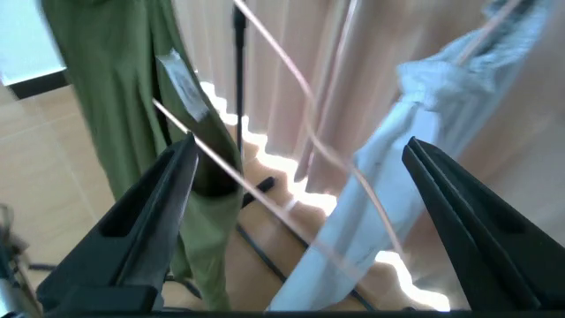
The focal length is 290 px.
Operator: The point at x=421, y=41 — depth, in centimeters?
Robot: 64.3cm
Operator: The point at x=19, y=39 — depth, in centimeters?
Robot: 144.0cm
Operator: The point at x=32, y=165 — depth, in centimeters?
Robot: 131.5cm
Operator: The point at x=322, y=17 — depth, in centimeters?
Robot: 74.8cm
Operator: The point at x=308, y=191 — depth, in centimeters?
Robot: 125.6cm
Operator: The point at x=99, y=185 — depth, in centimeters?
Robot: 126.6cm
